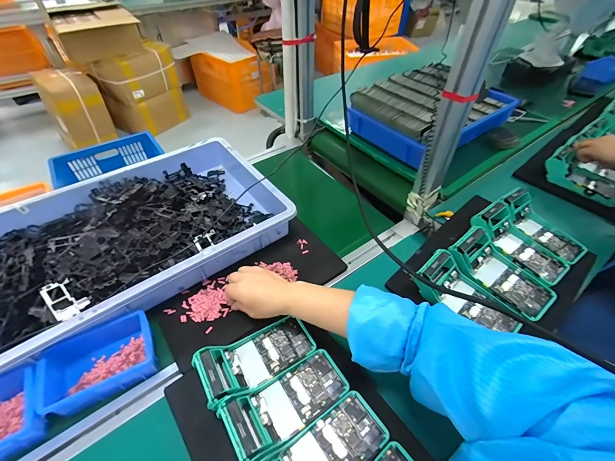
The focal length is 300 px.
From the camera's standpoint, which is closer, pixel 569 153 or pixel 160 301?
pixel 160 301

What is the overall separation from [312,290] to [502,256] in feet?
1.168

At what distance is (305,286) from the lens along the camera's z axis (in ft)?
1.520

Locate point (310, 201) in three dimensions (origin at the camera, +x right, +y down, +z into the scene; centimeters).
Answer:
(1.0, -10.1, 104.8)

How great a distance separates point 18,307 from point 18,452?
0.684 feet

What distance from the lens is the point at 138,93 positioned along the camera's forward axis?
199.5 cm

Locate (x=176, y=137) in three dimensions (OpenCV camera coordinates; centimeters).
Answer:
(-103.3, -73.5, 234.5)

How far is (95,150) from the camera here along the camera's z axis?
1503 mm

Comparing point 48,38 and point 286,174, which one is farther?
point 48,38

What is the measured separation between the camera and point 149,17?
2137 millimetres

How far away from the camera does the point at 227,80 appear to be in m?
2.254

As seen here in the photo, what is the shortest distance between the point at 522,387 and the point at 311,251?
1.360 feet

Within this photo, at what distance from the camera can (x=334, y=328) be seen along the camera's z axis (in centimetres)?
43.4

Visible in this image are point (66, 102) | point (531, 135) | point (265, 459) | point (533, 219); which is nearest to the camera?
point (265, 459)

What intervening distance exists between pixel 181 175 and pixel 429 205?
0.602m

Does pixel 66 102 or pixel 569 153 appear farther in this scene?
pixel 66 102

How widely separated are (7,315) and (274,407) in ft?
1.474

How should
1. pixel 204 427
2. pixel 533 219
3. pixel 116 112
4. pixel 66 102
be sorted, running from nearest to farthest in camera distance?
1. pixel 204 427
2. pixel 533 219
3. pixel 66 102
4. pixel 116 112

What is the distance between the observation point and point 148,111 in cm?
211.7

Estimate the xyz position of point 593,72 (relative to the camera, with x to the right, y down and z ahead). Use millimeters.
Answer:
(779, -431, 812)

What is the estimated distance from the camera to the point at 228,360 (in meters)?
0.433

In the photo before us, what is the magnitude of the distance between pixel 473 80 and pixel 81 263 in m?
0.704

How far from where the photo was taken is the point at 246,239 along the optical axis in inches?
22.01
